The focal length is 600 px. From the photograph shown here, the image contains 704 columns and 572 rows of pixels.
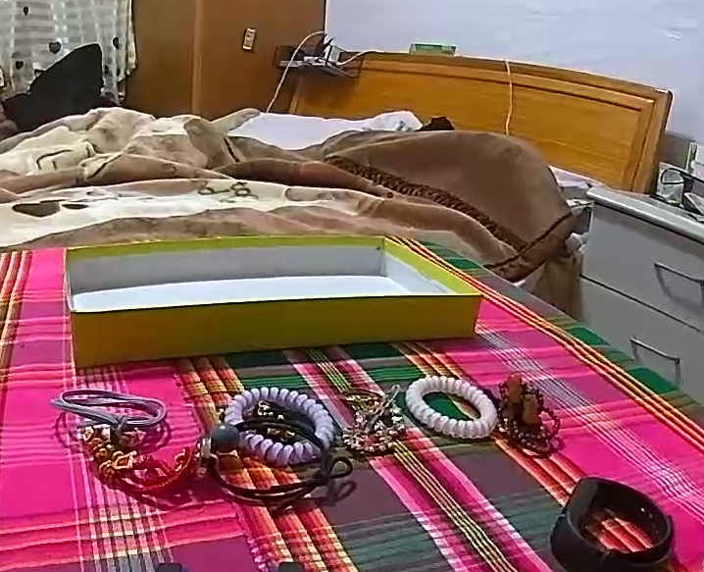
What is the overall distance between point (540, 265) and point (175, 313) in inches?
32.08

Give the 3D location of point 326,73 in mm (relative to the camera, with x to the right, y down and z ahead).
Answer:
(-67, -796, 2152)

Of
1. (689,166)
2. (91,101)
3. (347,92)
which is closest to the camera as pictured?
(689,166)

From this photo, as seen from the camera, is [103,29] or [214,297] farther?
[103,29]

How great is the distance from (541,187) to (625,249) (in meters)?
0.187

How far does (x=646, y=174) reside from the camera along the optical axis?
4.269 feet

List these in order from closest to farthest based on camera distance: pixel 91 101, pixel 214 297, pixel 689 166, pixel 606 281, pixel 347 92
pixel 214 297 → pixel 606 281 → pixel 689 166 → pixel 347 92 → pixel 91 101

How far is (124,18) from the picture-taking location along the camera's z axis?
2489mm

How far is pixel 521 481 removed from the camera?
0.886ft

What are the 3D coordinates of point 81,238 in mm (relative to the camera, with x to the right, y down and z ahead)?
(-368, -77, 779)

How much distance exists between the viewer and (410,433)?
299 millimetres

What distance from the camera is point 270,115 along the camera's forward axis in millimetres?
2048

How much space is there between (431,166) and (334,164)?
0.216 m

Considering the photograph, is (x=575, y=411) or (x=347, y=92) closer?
(x=575, y=411)

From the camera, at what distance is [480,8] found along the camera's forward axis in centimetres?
173.1

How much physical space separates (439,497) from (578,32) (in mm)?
1589

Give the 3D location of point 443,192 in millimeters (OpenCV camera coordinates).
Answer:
(178, -182, 1149)

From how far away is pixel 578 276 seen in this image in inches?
42.76

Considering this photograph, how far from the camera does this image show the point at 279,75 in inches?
90.04

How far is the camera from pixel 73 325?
0.308 m

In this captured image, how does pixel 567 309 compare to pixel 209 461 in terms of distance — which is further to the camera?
pixel 567 309

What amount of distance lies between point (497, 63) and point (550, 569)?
5.419ft

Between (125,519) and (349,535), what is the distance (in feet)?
0.287
